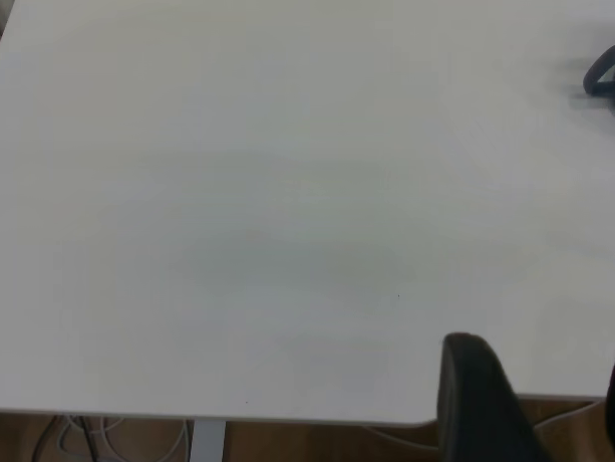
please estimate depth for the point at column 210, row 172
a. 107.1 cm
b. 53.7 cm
b. 53.7 cm

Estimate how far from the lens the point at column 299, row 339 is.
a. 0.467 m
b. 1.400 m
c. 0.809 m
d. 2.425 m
a. 0.467 m

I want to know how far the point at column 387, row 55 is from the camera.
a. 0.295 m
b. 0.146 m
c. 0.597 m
c. 0.597 m

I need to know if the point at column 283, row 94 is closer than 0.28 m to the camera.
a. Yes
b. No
b. No

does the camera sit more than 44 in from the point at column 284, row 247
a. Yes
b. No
b. No

